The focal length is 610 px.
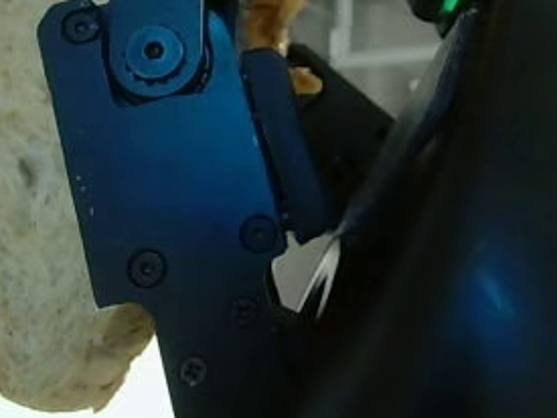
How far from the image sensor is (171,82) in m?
0.071

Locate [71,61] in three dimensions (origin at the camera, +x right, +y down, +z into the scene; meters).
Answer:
(-0.024, -0.017, 0.071)

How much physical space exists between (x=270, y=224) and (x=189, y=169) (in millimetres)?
11

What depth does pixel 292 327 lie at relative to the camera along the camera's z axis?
2.90 inches

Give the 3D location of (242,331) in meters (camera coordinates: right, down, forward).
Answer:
(-0.004, 0.014, 0.072)

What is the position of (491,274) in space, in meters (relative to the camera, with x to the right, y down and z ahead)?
(0.019, 0.006, 0.054)

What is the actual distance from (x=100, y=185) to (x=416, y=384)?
41mm

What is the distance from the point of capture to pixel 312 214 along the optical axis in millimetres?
75

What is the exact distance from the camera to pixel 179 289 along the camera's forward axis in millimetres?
73

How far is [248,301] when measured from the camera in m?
0.072

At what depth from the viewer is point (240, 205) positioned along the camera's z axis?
7.2 cm

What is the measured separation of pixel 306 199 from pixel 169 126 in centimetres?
1.9

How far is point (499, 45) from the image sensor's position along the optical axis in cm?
6.2

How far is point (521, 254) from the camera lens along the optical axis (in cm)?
5.4

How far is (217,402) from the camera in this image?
7.2cm
